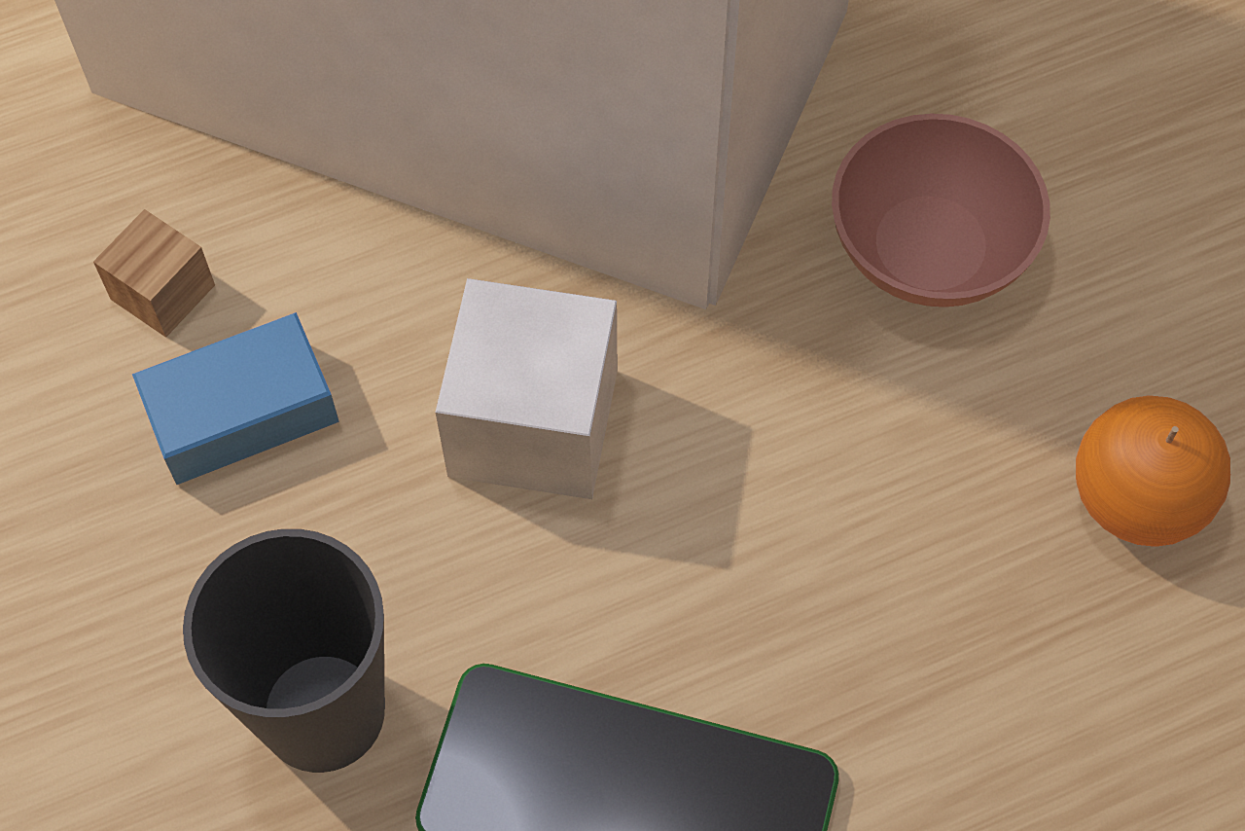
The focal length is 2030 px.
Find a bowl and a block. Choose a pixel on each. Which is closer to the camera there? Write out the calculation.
Bowl: pixel (940, 209), depth ≈ 90.6 cm
Block: pixel (528, 388), depth ≈ 80.2 cm
Comparison: 80.2 < 90.6
Closer to the camera: block
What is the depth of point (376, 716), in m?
0.777
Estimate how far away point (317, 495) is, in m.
0.849
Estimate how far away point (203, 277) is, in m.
0.882
